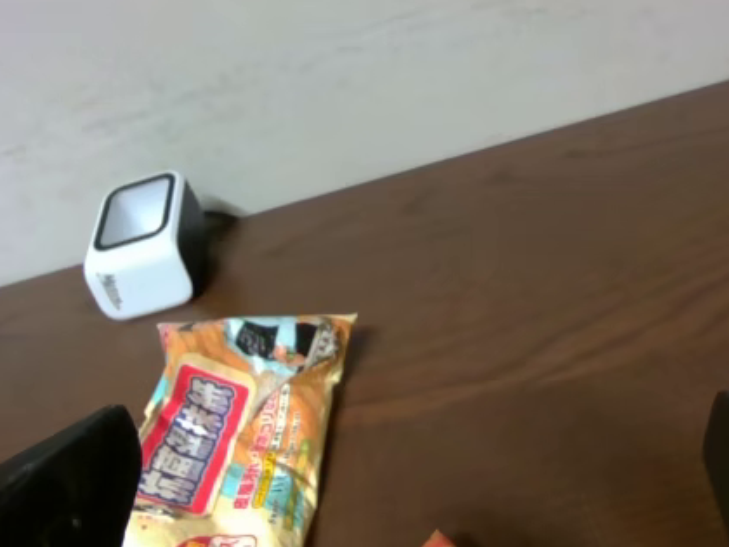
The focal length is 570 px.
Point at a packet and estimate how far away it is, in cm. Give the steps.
Location: (238, 405)
Opposite edges: (144, 421), (322, 451)
Size in the image = sqrt((322 - 144)^2 + (451 - 421)^2) = 181 px
Actual size ≈ 9.1 cm
Distance = focal length * actual size / size in the image = 570 * 9.1 / 181 = 28.7 cm
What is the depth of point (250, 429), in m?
0.302
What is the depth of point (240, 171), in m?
0.594
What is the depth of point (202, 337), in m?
0.318
